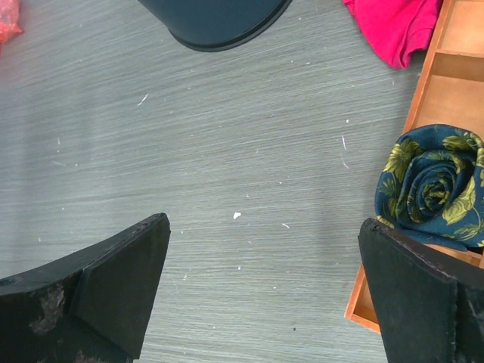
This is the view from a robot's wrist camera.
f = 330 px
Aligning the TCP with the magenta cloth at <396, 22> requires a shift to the right.
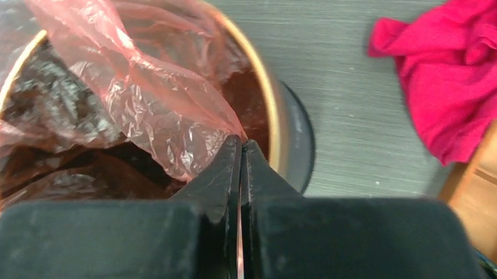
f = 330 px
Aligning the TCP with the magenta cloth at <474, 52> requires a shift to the right.
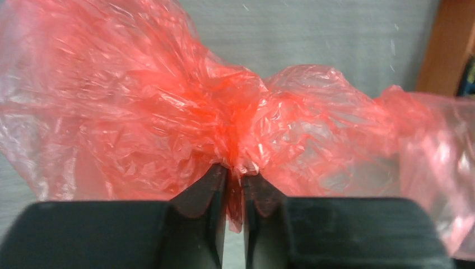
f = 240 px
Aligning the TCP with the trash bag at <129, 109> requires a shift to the left.
